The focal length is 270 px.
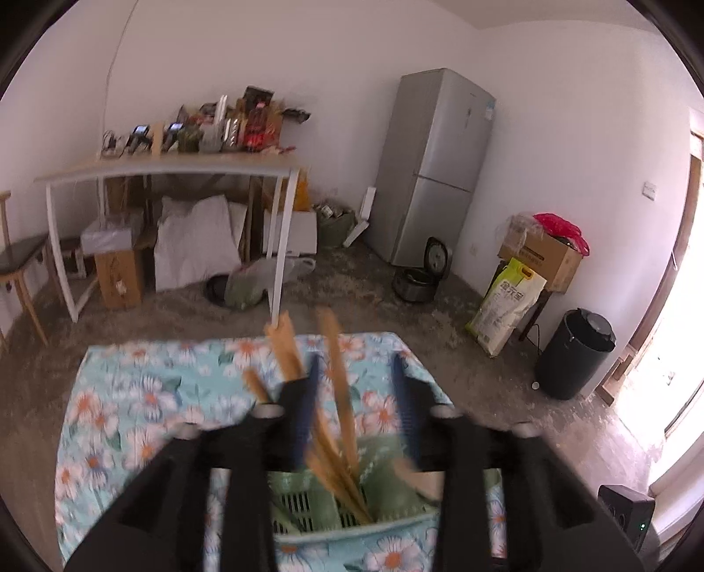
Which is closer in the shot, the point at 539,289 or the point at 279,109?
the point at 539,289

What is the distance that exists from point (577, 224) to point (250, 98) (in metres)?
2.161

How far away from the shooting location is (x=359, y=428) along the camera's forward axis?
297 mm

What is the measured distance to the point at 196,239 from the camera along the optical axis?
122.2 cm

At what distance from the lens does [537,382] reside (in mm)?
1197

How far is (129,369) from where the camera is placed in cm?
26.1

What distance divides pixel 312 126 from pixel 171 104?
113.6 cm

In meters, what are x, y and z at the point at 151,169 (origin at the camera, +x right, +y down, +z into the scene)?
(-0.691, -0.438, 0.663)

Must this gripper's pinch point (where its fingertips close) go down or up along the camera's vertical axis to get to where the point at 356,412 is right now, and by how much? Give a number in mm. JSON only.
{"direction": "down", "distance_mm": 110}

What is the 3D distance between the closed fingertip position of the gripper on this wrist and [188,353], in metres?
0.287

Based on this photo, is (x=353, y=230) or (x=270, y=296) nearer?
(x=270, y=296)

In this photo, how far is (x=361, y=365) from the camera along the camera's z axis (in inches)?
15.24

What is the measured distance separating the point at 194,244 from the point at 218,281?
0.242 metres

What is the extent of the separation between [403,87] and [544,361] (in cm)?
220.0

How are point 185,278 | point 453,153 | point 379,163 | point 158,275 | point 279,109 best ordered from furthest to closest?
point 379,163, point 453,153, point 279,109, point 185,278, point 158,275

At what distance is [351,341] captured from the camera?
43.6cm

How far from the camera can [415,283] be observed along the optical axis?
1576 mm

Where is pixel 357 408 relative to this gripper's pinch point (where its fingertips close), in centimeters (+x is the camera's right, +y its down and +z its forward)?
(0.8, 10.6, 19.1)

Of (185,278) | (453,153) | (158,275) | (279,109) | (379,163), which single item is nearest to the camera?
(158,275)

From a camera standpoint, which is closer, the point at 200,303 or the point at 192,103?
the point at 200,303

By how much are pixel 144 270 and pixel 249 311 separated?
0.650 metres

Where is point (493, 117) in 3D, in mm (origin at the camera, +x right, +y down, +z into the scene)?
(1153, -1454, 1616)

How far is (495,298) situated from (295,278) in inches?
45.96

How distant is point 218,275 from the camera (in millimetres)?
1360

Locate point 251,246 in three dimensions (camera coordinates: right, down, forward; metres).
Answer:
(-0.637, -0.320, 1.624)

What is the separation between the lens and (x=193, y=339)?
0.985 meters

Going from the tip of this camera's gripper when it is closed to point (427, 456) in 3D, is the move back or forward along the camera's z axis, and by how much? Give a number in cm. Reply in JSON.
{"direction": "back", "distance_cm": 6.8}
